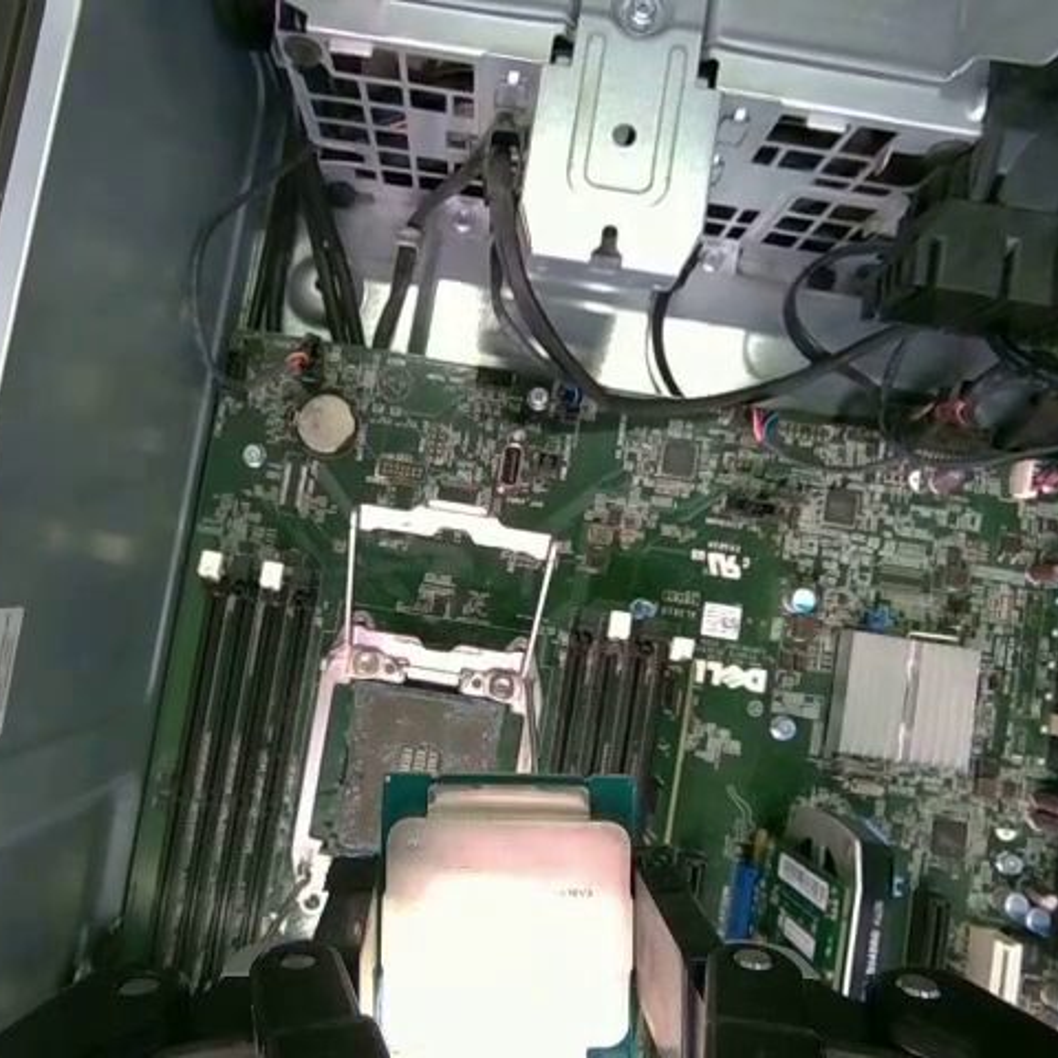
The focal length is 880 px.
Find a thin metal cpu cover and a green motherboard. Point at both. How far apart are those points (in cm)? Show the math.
Thin metal cpu cover: at (508, 913), depth ≈ 14.5 cm
Green motherboard: at (713, 585), depth ≈ 30.2 cm
Gap in the image plane ≈ 9.2 cm
Depth gap = 30.2 - 14.5 = 15.7 cm
Straight-line distance = √(gap in the image plane² + depth gap²) = √(9.2² + 15.7²) = 18.2 cm
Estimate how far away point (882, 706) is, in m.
0.288
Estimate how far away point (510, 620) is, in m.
0.301
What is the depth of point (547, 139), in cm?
22.9
